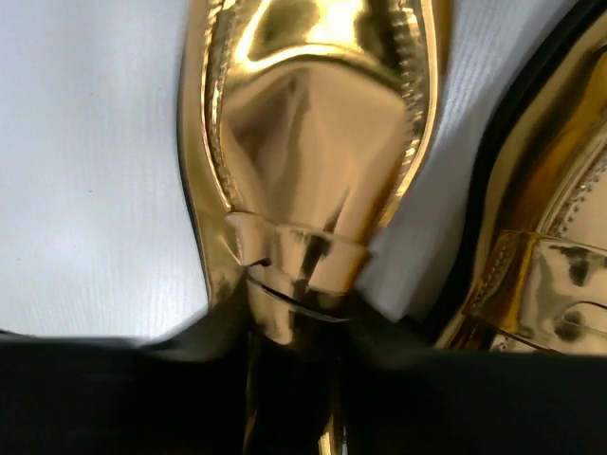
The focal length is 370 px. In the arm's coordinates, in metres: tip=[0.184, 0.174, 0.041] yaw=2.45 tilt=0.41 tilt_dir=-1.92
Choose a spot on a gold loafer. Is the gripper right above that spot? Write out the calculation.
Gold loafer: pixel (538, 294)
Going straight down, the gripper lands at: (307, 238)
Offset right in the image ≈ 0.072 m
Offset up in the image ≈ 0.022 m, ignoring height (the point only appears below the landing spot because of the viewpoint)
Image right, in the arm's axes = (cos(yaw), sin(yaw)) = (cos(2.45), sin(2.45)) = (-0.770, 0.638)
Image up, in the arm's axes = (-sin(yaw), cos(yaw)) = (-0.638, -0.770)
Move = offset right · image right + offset up · image up = 0.072 · (-0.770, 0.638) + 0.022 · (-0.638, -0.770) = (-0.069, 0.029) m
Goal = tip + move = (0.184, 0.174) + (-0.069, 0.029) = (0.115, 0.203) m
Length of the move = √((-0.069)² + 0.029²) = 0.075 m
Lined up (within 0.02 m)? 0.075 ≥ 0.02, so no
